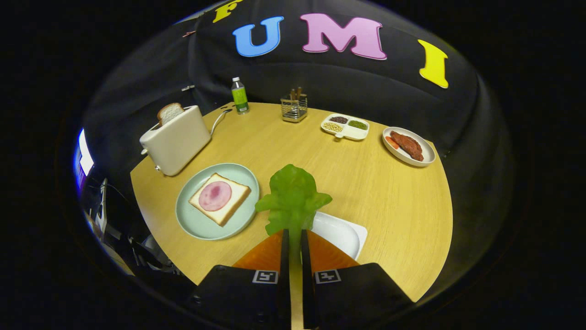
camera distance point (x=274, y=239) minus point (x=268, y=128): -15.0in
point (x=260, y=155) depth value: 15.6in
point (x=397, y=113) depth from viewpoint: 19.6in
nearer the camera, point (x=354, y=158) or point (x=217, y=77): point (x=354, y=158)
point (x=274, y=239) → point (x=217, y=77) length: 43.7in
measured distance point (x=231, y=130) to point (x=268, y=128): 5.9in
